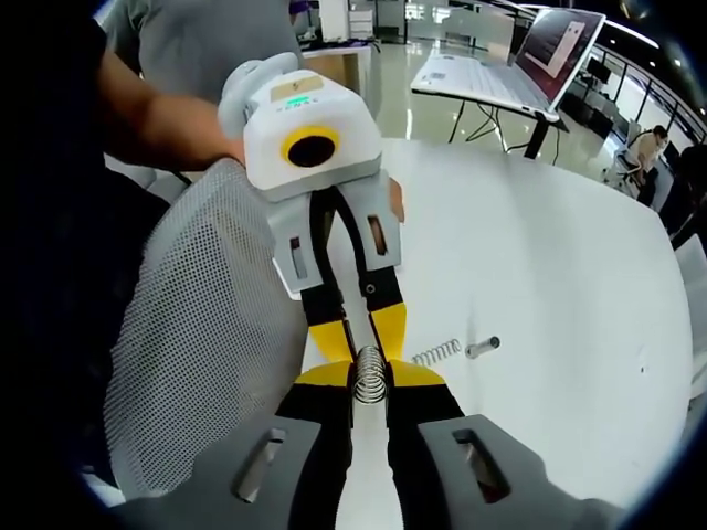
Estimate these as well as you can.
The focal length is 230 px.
Compute the depth of pixel (339, 339) in camera coordinates. Report lengths in centimetres. No need to be exact. Leave out the unit.
13

Quick one: depth of pixel (243, 326), in centimetres? No need to be exact. Leave out the unit.
21

does pixel (228, 277) exceed 10 centimetres in distance from the camera
yes

how far away is pixel (236, 330) from the camera in this shot
Report lengths in centimetres. No need to be exact. Leave out the unit.
20

I want the one farther from the camera, pixel (239, 435) or pixel (413, 309).
pixel (413, 309)

Estimate the distance from the camera to pixel (267, 319). Report lengths in centimetres. No need to be exact. Leave out the unit.
24

